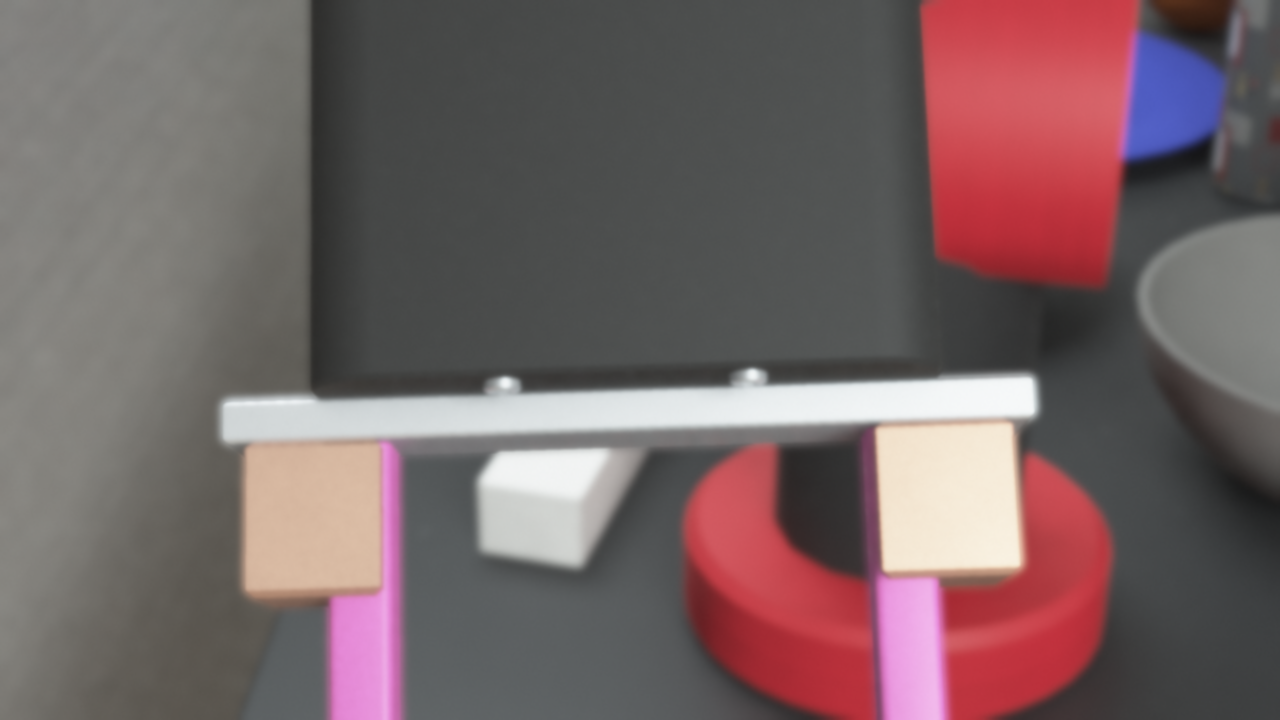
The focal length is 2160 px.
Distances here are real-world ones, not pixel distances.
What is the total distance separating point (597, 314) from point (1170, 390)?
519mm

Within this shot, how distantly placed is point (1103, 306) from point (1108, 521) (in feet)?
0.59

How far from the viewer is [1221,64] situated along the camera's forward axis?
121.3 centimetres

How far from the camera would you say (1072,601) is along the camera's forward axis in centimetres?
68.2

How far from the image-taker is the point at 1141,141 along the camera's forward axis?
107.9cm

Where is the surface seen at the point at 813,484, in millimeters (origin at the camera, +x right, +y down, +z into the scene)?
(55, 39, 685)

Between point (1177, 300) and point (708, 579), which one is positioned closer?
point (708, 579)

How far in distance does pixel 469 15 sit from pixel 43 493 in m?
0.63

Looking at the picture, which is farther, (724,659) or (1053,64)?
(724,659)

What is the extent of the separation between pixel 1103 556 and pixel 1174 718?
5.7cm

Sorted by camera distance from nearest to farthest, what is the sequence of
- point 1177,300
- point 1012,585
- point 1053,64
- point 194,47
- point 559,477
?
point 1053,64
point 1012,585
point 559,477
point 1177,300
point 194,47

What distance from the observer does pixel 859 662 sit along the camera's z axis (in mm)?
666

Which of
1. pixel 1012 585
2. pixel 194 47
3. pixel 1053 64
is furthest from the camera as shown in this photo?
pixel 194 47

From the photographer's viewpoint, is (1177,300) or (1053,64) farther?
(1177,300)

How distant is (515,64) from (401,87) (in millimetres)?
16

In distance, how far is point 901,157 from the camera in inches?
11.81

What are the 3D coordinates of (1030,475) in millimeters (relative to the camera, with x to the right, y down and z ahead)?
(135, 40, 746)

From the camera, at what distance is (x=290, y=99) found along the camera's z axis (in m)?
1.31

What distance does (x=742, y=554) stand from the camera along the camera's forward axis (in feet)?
2.30

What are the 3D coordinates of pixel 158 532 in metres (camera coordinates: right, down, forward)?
(-0.235, 0.084, 1.057)

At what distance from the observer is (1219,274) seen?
2.828 feet

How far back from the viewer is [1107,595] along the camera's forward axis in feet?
2.44

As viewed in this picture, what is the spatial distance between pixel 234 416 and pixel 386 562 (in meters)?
0.03
